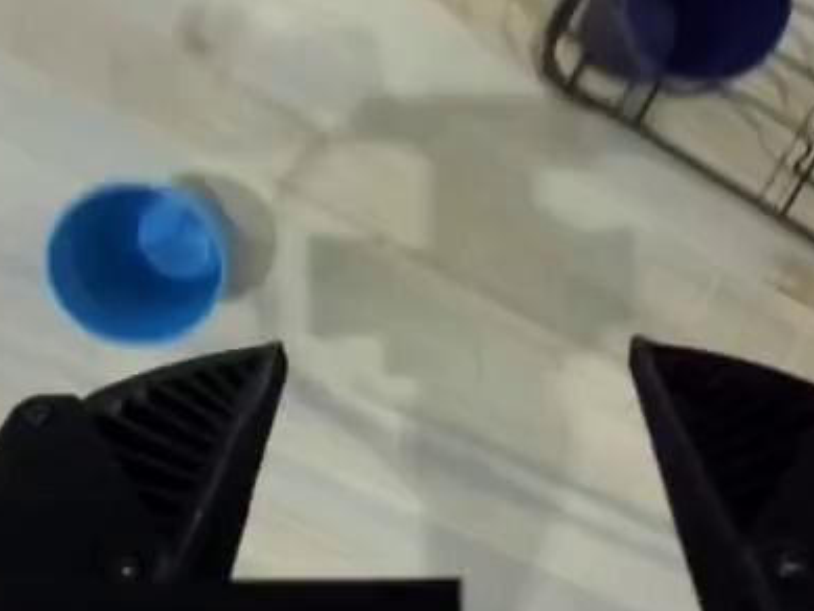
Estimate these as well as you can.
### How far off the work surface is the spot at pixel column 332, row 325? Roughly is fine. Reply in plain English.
It's 0 cm up.

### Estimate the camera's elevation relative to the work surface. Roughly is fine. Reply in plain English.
The camera is at 45 cm.

